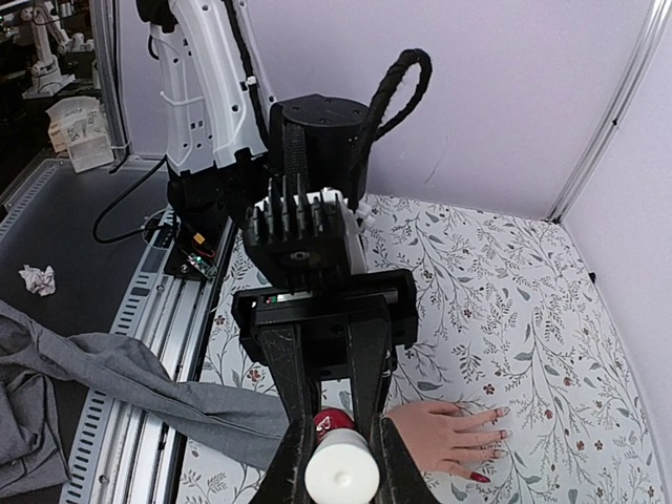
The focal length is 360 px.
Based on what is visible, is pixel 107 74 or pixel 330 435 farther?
pixel 107 74

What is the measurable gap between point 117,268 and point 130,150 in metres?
0.329

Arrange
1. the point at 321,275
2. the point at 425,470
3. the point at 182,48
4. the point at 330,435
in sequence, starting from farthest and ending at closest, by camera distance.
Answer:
the point at 425,470, the point at 182,48, the point at 321,275, the point at 330,435

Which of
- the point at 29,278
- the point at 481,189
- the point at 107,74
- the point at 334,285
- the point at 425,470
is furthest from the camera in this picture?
the point at 481,189

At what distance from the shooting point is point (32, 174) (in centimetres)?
60.2

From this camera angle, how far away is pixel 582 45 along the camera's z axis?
0.492 metres

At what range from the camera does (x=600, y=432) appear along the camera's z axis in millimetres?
391

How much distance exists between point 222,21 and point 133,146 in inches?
21.58

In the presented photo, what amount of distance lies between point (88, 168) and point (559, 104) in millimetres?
994

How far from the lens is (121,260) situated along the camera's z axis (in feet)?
1.611

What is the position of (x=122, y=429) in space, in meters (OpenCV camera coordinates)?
(-0.249, 0.208, 0.326)

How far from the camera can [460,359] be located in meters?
0.464

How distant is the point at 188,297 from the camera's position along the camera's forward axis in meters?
0.470

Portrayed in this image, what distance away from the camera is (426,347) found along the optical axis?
473mm

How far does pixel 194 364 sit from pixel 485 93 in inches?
26.04

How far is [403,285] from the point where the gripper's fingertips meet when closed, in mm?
106

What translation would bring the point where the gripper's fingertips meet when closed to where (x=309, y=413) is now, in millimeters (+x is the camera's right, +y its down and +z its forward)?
(-14, 21, 56)

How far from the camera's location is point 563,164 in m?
0.688

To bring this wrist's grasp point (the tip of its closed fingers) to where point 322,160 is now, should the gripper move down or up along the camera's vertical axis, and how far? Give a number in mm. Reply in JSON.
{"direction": "up", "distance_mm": 105}

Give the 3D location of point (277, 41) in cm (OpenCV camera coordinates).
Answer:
(-10.3, -35.9, 54.0)

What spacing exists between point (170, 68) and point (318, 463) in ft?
1.277

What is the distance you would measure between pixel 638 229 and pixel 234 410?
74.0 cm

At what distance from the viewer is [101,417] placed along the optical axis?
0.329 metres

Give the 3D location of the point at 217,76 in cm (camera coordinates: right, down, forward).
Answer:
(-9.7, -14.1, 25.6)

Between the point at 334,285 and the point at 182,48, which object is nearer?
the point at 334,285

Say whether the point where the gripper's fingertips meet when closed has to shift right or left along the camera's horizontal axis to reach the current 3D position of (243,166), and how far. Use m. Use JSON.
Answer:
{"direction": "left", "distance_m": 0.076}

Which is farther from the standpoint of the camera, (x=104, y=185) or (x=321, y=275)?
(x=104, y=185)
